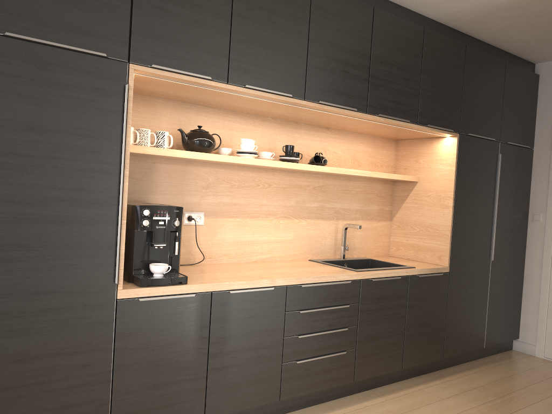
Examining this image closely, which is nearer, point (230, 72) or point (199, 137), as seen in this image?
point (230, 72)

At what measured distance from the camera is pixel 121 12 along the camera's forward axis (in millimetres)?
2153

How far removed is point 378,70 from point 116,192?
6.24 ft

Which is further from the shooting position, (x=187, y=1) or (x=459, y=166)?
(x=459, y=166)

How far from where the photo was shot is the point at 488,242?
4.08m

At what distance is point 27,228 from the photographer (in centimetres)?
198

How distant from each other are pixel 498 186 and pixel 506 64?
1.04 metres

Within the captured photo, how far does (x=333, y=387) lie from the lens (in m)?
3.16

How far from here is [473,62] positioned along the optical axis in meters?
3.79

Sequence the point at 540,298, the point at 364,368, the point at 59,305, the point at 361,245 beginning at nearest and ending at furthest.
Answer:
the point at 59,305 → the point at 364,368 → the point at 361,245 → the point at 540,298

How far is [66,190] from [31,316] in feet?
1.79

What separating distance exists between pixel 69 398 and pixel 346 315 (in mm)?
1709

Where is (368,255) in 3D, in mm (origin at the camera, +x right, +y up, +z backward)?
(788, -416, -4076)

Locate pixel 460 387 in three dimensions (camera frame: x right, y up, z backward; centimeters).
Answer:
(136, -133, -352)

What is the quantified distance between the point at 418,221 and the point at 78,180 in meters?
2.82

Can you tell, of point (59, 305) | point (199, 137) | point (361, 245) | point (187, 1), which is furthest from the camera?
point (361, 245)

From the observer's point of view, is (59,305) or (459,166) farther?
(459,166)

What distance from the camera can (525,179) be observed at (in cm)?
439

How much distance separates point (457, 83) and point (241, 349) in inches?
102

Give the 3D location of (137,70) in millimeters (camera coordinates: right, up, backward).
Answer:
(-649, 637, -2236)

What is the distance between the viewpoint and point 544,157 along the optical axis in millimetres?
4378

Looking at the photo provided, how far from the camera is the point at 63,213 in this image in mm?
2059

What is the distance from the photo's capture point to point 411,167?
4.08 metres
